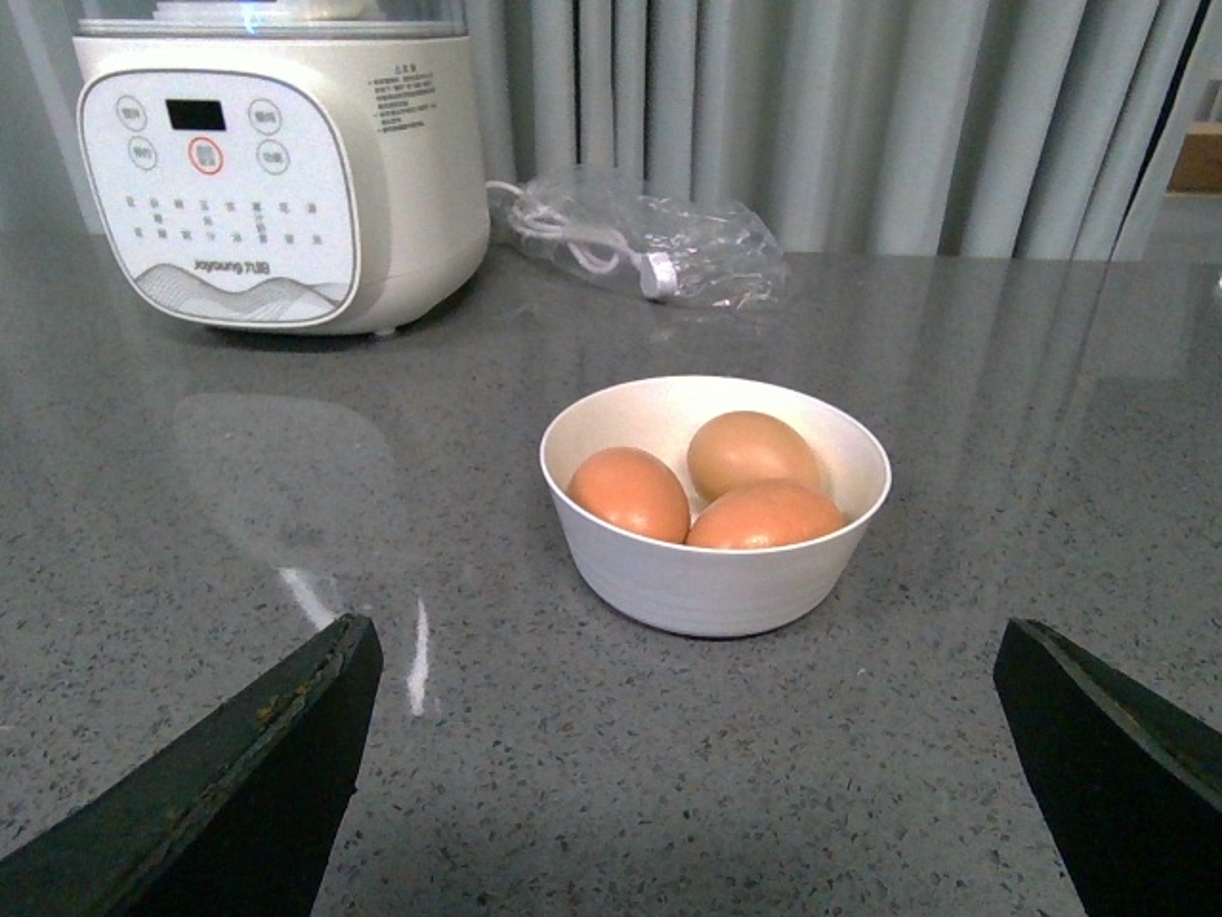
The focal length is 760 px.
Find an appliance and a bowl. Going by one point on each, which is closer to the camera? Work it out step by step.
Appliance: pixel (281, 151), depth ≈ 38.6 cm
Bowl: pixel (676, 587), depth ≈ 22.9 cm
Depths: 22.9 < 38.6
Closer to the camera: bowl
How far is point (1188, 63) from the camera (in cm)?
57.9
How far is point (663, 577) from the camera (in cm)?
22.6
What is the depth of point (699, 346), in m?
0.477
